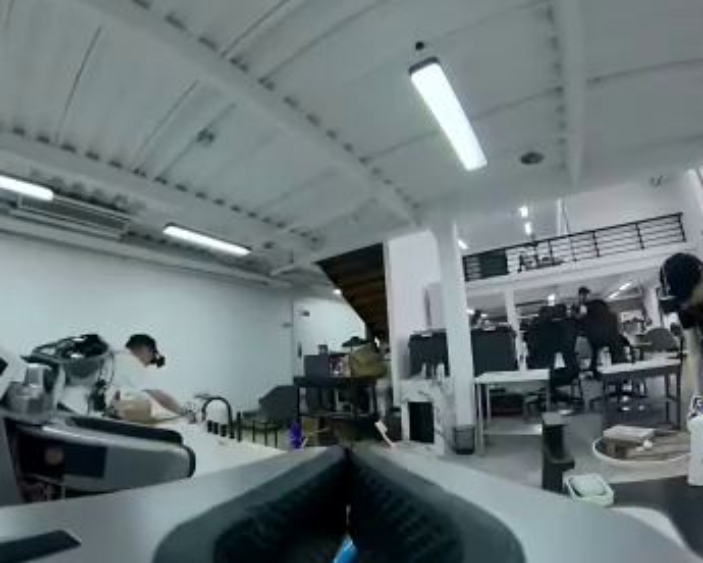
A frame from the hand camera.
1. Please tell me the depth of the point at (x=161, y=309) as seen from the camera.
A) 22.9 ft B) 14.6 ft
B
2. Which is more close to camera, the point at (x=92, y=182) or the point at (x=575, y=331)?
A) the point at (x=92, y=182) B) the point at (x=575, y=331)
A
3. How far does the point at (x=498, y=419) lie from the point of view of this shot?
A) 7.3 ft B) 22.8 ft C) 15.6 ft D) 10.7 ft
D
